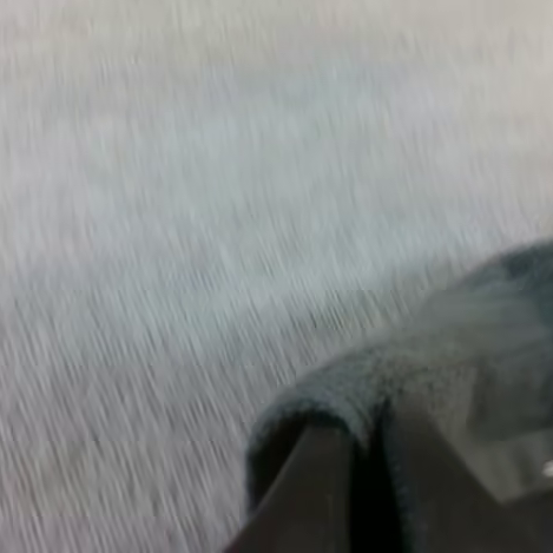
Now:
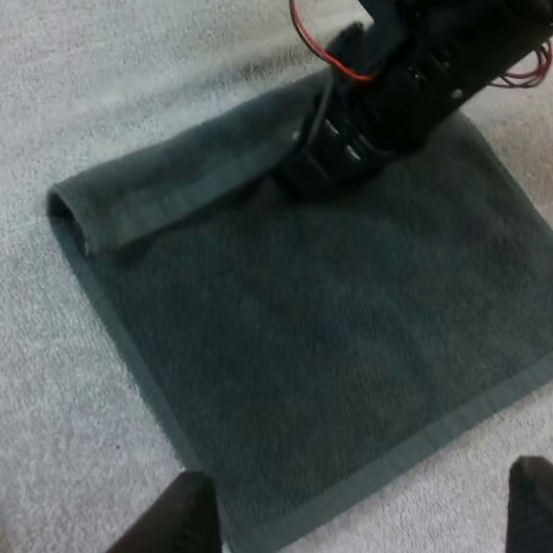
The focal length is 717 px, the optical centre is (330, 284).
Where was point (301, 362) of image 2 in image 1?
out of view
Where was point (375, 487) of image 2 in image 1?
out of view
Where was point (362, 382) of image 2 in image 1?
out of view
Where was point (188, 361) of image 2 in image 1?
out of view
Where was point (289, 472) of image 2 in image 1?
out of view
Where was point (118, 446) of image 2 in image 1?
out of view
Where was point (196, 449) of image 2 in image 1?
out of view
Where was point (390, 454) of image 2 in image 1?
out of view
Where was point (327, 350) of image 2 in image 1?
out of view
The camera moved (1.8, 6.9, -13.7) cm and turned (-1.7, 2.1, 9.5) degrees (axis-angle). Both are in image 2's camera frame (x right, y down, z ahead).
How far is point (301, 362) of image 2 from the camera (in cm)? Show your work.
Same point in image 1: out of view, so can't triangulate
Depth ≈ 39.3 cm
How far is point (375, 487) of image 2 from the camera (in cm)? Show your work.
Same point in image 1: out of view, so can't triangulate
Depth ≈ 38.0 cm
